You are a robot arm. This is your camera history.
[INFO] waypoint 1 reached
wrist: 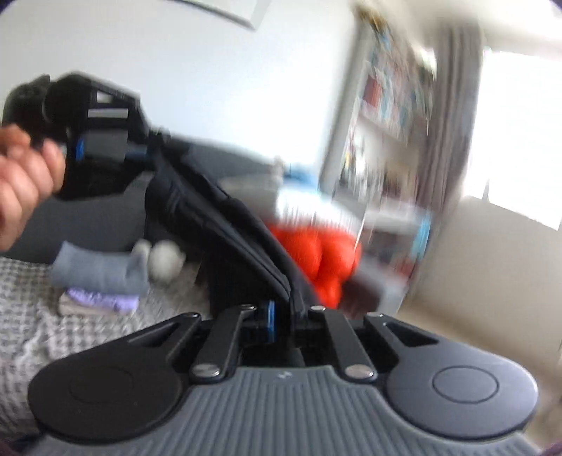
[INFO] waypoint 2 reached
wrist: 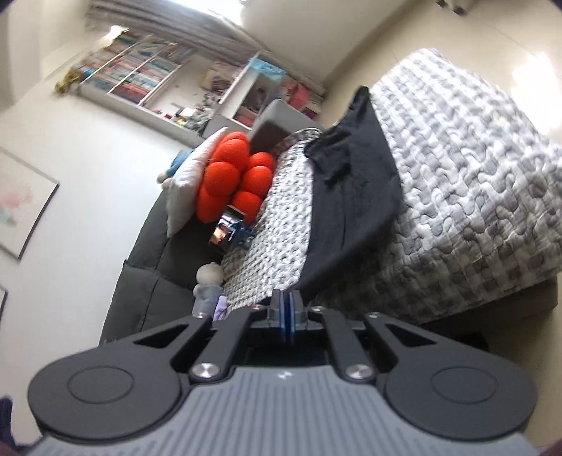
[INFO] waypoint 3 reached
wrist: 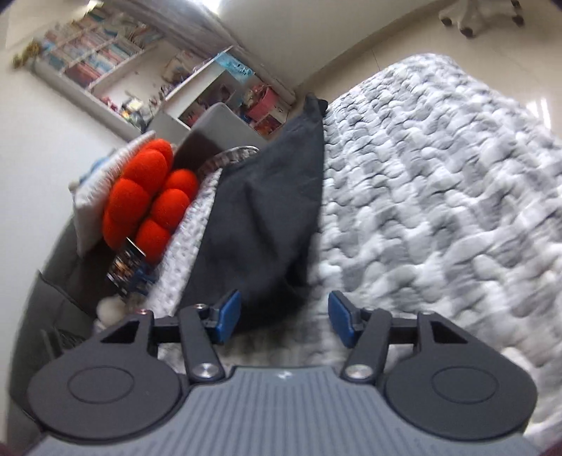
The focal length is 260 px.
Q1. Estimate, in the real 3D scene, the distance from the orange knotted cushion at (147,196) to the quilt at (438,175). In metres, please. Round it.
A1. ~0.7 m

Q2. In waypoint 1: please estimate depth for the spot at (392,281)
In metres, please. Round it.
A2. ~0.8 m

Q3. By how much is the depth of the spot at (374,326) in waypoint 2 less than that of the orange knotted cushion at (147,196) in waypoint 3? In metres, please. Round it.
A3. 0.6 m

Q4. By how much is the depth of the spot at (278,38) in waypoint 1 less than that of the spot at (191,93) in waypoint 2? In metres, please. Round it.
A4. 0.9 m

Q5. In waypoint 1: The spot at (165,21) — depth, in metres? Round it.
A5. ~0.7 m

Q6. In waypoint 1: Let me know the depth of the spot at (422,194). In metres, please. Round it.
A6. ~1.9 m

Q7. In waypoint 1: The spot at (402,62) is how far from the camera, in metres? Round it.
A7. ~1.5 m

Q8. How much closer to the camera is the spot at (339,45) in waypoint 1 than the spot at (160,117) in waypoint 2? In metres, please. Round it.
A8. 0.2 m

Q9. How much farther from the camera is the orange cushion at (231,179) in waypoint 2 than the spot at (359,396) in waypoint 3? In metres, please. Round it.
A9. 0.8 m

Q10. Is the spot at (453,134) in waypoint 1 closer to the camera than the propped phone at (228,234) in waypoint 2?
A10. No

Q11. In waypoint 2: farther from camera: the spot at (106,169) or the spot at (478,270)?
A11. The spot at (106,169)

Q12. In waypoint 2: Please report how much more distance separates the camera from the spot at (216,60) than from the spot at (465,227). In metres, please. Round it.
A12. ~1.7 m

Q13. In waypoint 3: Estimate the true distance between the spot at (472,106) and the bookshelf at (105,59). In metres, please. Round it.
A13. ~2.0 m

